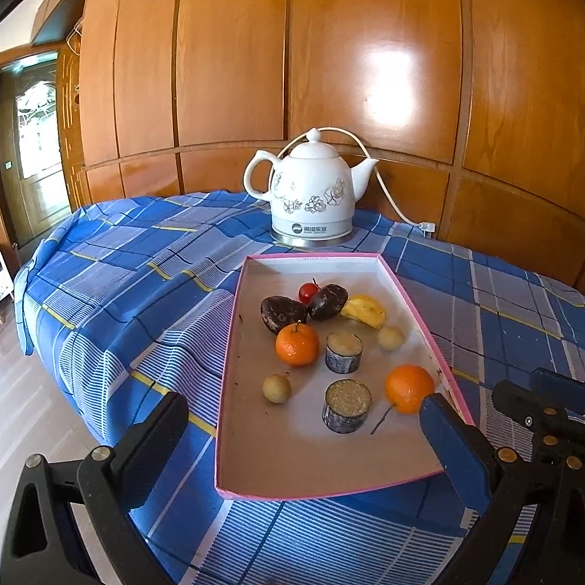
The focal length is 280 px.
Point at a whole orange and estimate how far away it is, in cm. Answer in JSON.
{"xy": [409, 383], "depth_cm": 19.4}
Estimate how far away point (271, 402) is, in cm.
22.0
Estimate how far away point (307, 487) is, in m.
0.164
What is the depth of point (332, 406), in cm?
18.8
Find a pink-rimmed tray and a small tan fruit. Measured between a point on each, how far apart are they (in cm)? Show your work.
Pink-rimmed tray: pixel (271, 451), depth ≈ 18.6 cm
Small tan fruit: pixel (276, 385), depth ≈ 21.1 cm
Gap across the image ≈ 4.5 cm
Depth gap = 21.1 - 18.6 = 2.5 cm
Total distance = √(gap across the image² + depth gap²) = √(4.5² + 2.5²) = 5.1 cm
